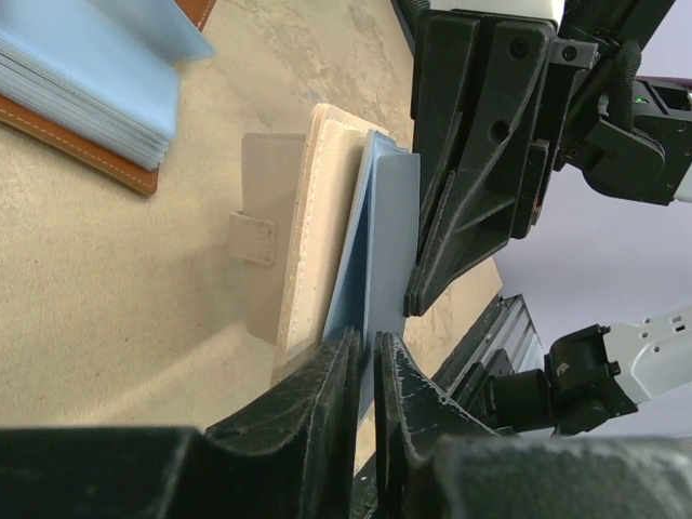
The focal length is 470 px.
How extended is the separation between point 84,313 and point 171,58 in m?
0.15

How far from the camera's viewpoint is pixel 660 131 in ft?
0.84

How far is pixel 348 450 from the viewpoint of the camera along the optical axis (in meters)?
0.12

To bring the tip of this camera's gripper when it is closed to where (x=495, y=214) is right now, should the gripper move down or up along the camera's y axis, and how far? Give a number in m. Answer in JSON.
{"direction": "up", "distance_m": 0.047}

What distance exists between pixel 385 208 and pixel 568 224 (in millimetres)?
646

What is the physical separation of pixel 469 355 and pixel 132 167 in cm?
41.2

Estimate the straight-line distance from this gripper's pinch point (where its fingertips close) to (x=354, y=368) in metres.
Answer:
0.02

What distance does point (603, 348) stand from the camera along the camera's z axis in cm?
42.8

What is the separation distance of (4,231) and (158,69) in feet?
0.39

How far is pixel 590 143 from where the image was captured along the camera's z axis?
26.0 cm

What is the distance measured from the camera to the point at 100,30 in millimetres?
239

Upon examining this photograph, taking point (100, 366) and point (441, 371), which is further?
point (441, 371)

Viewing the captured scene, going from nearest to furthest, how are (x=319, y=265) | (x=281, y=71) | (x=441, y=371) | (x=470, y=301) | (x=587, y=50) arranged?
1. (x=319, y=265)
2. (x=587, y=50)
3. (x=281, y=71)
4. (x=441, y=371)
5. (x=470, y=301)

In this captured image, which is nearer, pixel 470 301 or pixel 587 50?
pixel 587 50

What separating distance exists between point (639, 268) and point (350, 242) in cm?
68.6

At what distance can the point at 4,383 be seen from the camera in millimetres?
181

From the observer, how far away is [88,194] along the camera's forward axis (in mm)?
230

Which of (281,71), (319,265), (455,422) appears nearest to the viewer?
(455,422)

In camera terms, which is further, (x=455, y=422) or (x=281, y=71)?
(x=281, y=71)

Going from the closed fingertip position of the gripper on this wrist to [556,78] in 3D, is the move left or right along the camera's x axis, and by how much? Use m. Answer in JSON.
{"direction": "right", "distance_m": 0.084}

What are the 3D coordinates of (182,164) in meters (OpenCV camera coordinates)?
(-0.095, -0.055, 0.282)

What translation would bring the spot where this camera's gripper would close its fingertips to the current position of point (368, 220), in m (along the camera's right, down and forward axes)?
(0.000, -0.037, -0.008)

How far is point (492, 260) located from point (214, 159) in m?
0.53

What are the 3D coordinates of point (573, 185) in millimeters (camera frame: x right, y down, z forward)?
(349, -113, 683)

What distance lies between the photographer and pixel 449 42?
190mm

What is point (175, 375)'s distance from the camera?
235 millimetres

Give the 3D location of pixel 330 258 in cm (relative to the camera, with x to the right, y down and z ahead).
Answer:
(-0.4, 0.0, 13.7)
